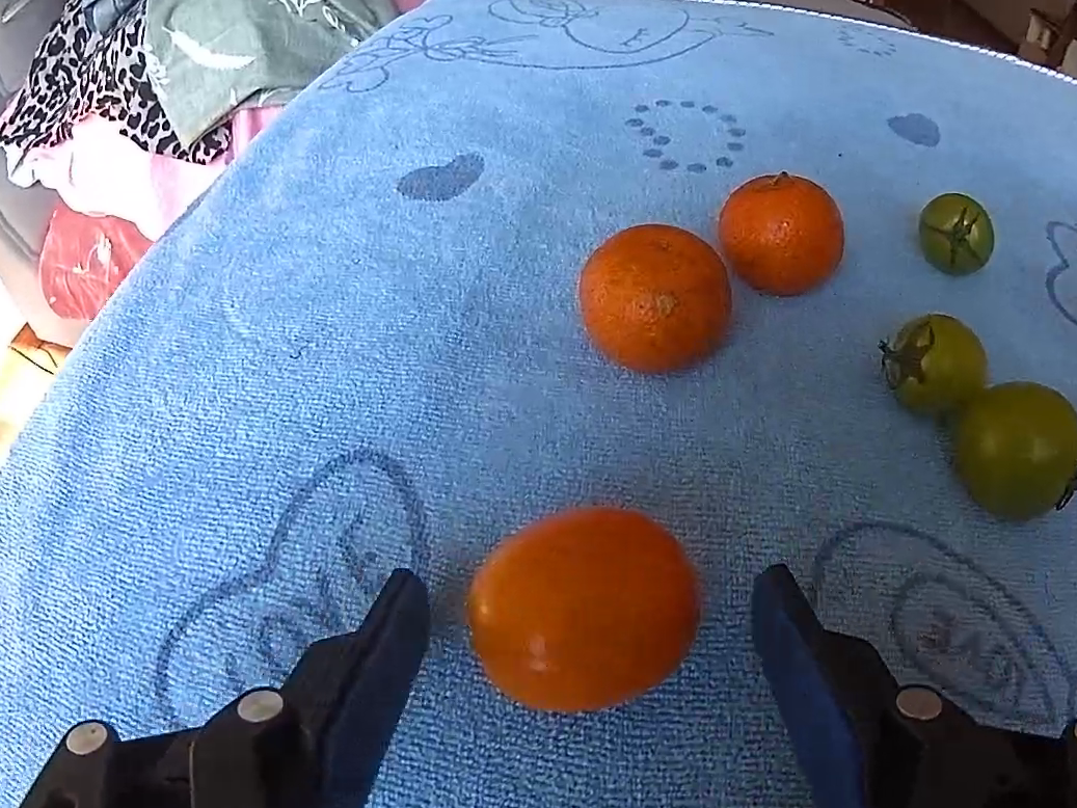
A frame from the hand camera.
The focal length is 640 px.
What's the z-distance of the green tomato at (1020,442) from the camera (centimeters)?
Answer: The camera is separated from the green tomato at (1020,442) by 12.6cm.
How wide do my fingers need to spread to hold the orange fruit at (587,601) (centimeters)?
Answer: The width across the orange fruit at (587,601) works out to 3.9cm.
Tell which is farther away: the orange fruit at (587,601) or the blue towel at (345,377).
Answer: Of the orange fruit at (587,601) and the blue towel at (345,377), the one with the larger depth is the blue towel.
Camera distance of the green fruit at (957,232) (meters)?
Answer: From the lens, the green fruit at (957,232) is about 0.187m away.
